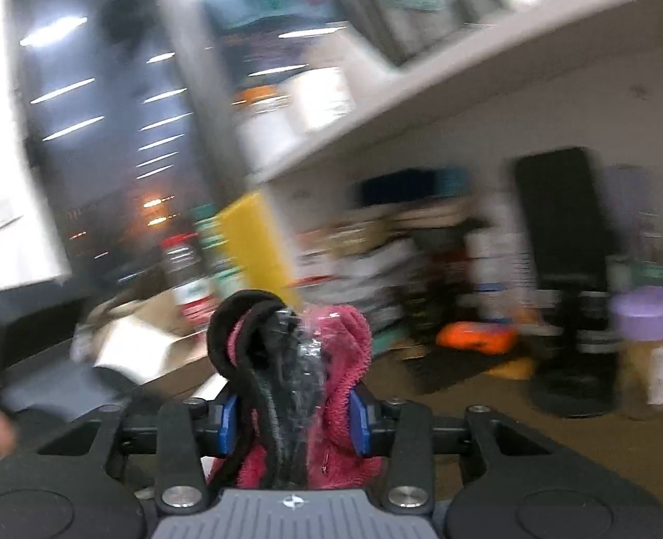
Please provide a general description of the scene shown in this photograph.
A black gripper with blue pads holds a bundle of pink and black fabric, partly covered by clear plastic, in front of a cluttered desk. Various items are stacked on the desk and on a white shelf above it, including a bottle with a red cap and an upright yellow object. A dark window on the left shows reflected ceiling lights.
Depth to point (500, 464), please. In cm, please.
6 cm
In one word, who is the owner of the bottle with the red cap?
Unknown
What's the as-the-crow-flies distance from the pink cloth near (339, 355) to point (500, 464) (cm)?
6 cm
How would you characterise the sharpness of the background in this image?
The background is noticeably blurred.
